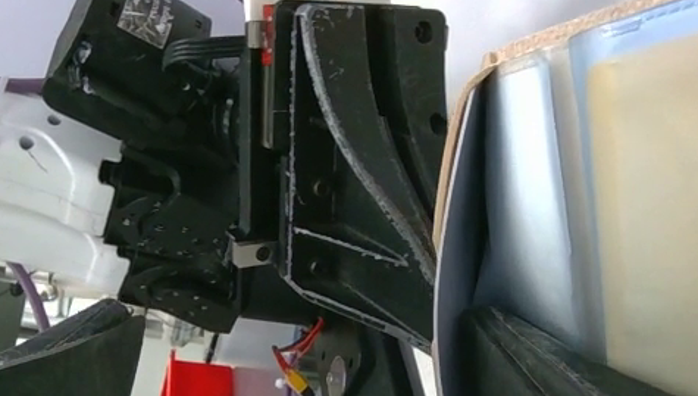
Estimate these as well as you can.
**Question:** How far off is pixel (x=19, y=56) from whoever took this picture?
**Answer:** 24 in

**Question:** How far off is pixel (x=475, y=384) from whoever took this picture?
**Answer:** 5 in

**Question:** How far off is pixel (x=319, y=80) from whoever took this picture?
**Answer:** 8 in

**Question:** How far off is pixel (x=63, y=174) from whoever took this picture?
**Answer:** 12 in

